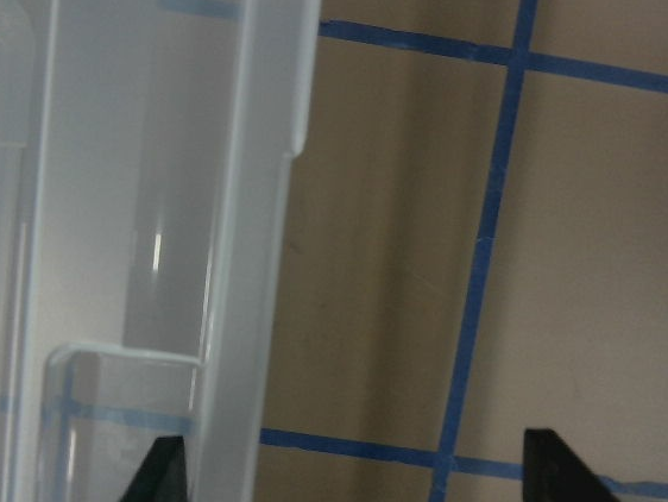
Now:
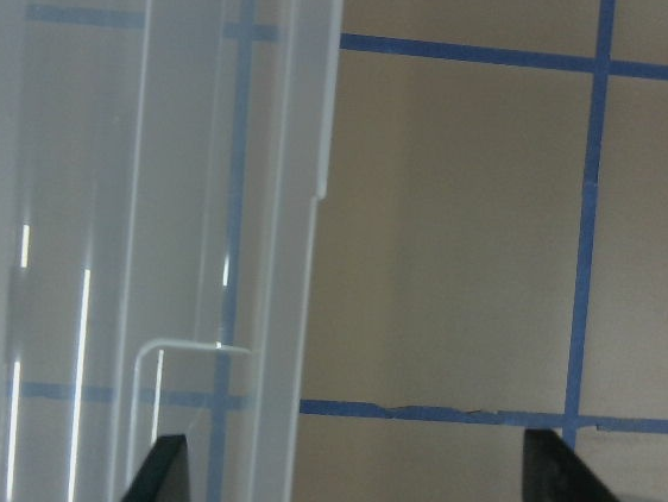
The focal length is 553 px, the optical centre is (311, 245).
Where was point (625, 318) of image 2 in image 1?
out of view
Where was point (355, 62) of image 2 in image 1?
[636, 102]
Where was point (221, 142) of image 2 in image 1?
[479, 180]
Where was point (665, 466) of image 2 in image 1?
out of view
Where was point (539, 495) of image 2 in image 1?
on the gripper
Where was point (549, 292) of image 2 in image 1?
out of view
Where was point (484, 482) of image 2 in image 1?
out of view
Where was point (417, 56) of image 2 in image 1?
out of view
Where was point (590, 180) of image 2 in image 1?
out of view
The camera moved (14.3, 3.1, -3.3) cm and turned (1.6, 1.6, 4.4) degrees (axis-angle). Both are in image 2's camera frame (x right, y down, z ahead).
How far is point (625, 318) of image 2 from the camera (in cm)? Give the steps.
Same point in image 1: out of view, so can't triangulate
Depth by eye: about 37.8 cm
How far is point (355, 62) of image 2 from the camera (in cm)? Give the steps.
Same point in image 1: (636, 102)
Lens distortion: small
Corrected for the turn = (636, 102) rotated by (-1.6, -1.6, -4.4) degrees = (602, 97)
Parallax in x = 602 - 355 = 247 px
Pixels from centre = 602 - 311 = 291 px
Depth = (focal length * move right - pixels from centre * move ahead) / parallax = (553 * 14.3 - 291 * (-3.3)) / 247 = (7907.9 - (-960.3)) / 247 = 8868.2 / 247 = 35.9 cm
